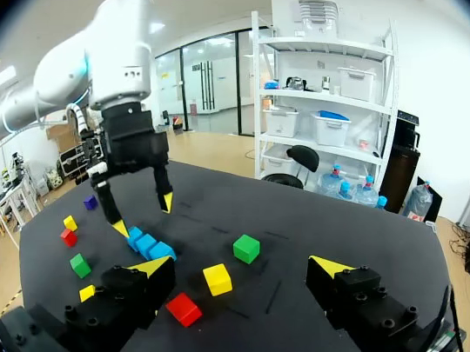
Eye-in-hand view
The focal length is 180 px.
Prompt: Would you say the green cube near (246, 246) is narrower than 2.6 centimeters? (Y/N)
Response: N

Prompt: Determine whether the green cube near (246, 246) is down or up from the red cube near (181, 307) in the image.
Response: up

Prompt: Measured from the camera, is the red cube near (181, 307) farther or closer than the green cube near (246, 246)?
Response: closer

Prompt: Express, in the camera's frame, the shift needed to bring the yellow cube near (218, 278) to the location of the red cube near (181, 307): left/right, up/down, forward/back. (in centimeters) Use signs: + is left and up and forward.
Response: +4.1, -2.6, -3.9

